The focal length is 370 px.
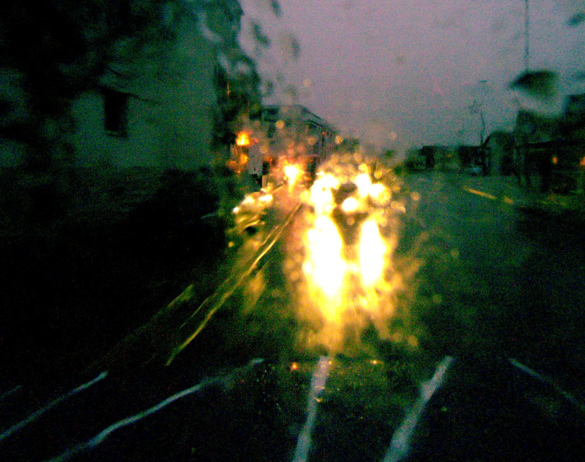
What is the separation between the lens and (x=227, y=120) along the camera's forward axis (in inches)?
441

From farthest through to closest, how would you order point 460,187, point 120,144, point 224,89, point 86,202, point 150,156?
1. point 460,187
2. point 224,89
3. point 150,156
4. point 120,144
5. point 86,202

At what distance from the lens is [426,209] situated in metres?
13.0

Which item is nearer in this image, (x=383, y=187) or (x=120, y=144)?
(x=120, y=144)

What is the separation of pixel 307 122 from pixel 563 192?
187 ft

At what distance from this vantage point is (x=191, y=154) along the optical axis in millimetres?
16316

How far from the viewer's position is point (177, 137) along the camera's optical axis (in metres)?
16.3

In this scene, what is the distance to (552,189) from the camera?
14892mm

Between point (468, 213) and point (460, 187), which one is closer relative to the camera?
point (468, 213)

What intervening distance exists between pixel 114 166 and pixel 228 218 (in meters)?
4.54

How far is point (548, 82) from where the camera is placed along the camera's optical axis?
10.8 meters

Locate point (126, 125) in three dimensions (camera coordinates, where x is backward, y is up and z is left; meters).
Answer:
(-9.95, 2.82, 4.41)

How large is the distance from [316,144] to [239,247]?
59.1m

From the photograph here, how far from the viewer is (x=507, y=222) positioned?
378 inches

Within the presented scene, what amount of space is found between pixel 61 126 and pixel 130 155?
221cm

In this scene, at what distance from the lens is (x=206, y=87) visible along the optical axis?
15593 mm

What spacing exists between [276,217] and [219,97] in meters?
8.31

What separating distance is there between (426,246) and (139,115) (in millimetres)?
8474

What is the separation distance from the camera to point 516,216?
10.4 metres

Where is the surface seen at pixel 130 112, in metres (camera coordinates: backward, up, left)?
(-10.05, 3.24, 4.37)

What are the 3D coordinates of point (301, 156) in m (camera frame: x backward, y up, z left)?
(-65.43, 13.48, -1.75)

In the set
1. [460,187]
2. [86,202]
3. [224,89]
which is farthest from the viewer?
[460,187]

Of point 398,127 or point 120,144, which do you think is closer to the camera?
point 120,144
